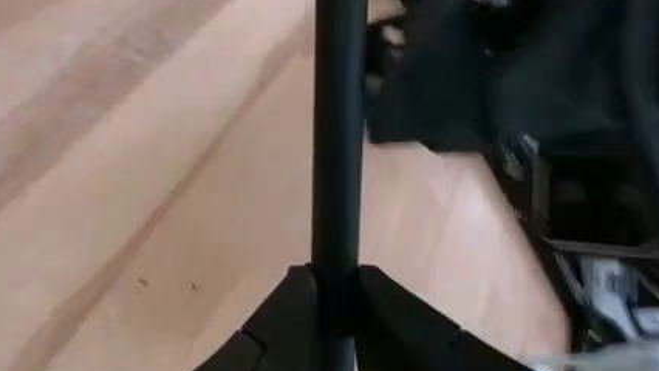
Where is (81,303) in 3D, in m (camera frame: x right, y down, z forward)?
(-0.092, 0.044, 0.175)

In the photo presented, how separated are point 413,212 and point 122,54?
0.245 meters

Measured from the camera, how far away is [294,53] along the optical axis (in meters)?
0.309

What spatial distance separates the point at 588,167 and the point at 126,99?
18.8cm

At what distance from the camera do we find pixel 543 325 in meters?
0.562

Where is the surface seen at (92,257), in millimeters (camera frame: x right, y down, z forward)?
(-91, 28, 182)

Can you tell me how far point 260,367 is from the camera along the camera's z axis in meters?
0.061

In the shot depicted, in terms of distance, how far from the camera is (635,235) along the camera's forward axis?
18.2 cm

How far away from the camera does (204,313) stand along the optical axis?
218mm

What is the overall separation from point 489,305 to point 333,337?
0.393 m

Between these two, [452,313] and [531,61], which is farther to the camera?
[452,313]

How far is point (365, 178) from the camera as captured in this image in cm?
34.3

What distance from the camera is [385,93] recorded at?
0.140 meters

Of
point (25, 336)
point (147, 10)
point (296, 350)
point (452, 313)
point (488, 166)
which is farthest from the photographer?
point (488, 166)

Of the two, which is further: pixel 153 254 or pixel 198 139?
pixel 198 139

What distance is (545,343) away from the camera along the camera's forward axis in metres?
0.554

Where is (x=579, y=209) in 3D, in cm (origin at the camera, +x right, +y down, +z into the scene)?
(9.4, 0.9, 19.6)

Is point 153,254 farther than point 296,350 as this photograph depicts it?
Yes

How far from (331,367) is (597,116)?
0.285 feet

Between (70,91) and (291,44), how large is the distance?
151mm

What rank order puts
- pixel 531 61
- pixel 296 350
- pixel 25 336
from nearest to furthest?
pixel 296 350 → pixel 531 61 → pixel 25 336

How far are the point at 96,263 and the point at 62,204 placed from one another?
26 millimetres

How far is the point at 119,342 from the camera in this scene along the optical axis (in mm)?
184
